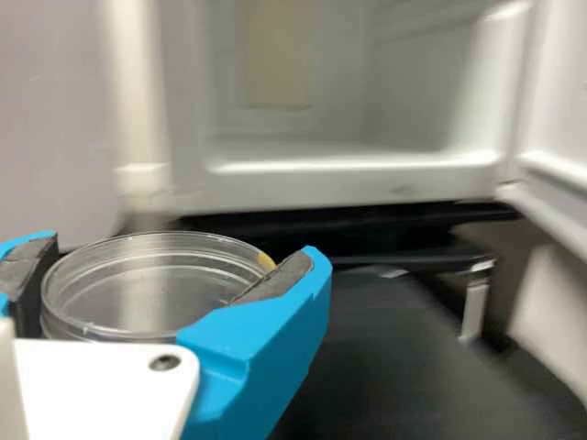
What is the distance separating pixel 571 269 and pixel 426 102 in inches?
8.96

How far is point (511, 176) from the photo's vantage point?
14.74 inches

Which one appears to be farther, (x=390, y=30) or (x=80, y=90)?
(x=390, y=30)

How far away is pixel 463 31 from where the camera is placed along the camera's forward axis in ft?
1.331

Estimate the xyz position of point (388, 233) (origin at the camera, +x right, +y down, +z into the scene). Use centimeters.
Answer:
(8.4, 1.2, 36.3)

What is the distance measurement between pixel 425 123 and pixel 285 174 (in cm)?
22.6

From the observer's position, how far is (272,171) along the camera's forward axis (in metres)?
0.322

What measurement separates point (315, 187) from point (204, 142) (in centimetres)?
9.4

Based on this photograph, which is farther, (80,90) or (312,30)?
(312,30)

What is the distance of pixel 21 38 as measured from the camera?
26.6 centimetres

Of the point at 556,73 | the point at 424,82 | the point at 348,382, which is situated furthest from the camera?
the point at 424,82

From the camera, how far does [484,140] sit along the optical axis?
0.385 metres

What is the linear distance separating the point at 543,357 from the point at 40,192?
1.450 ft

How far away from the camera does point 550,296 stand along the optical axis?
1.215 ft

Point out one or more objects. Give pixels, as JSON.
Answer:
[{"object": "dish", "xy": [151, 288]}]

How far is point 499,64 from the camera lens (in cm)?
36.6

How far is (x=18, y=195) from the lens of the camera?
11.74 inches

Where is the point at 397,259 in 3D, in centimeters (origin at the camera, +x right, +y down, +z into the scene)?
(8.8, 3.4, 35.0)
